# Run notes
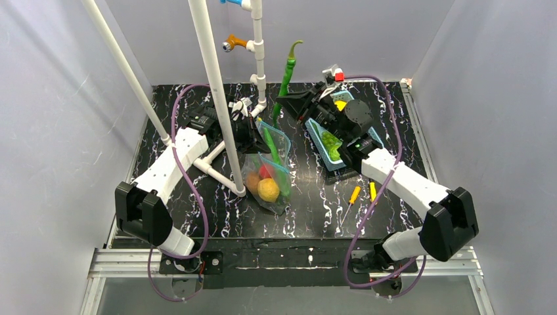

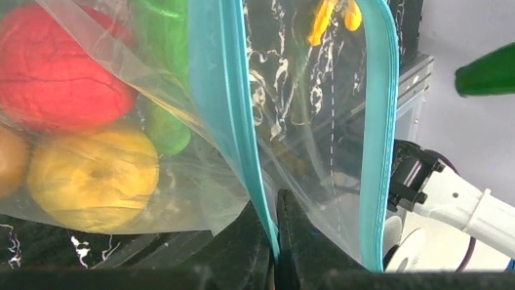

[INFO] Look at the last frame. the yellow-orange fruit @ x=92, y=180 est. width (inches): 3
